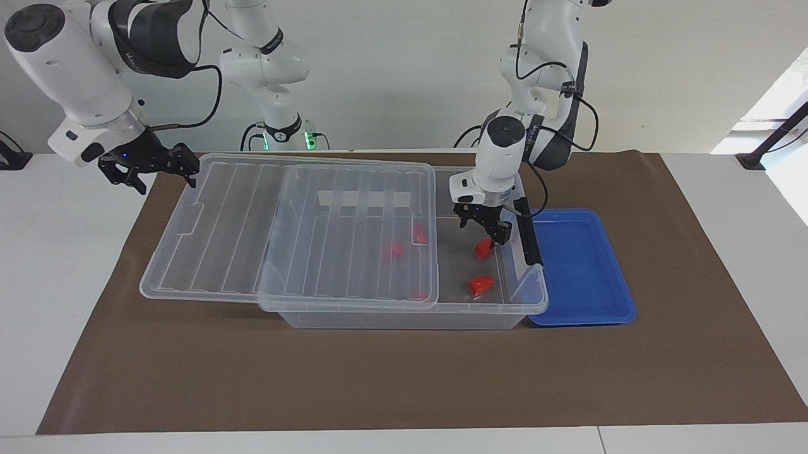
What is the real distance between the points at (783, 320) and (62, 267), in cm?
179.9
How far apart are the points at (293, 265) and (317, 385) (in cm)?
26.6
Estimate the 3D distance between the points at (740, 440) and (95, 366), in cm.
136.3
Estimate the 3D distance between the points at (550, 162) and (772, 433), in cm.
72.6
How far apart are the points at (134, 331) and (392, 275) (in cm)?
62.2
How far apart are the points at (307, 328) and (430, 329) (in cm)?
28.7
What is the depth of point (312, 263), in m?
0.80
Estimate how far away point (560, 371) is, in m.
0.86
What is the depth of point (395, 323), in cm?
91.4
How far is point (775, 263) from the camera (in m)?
1.04
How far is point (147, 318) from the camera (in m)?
0.91
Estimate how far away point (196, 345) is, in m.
0.88
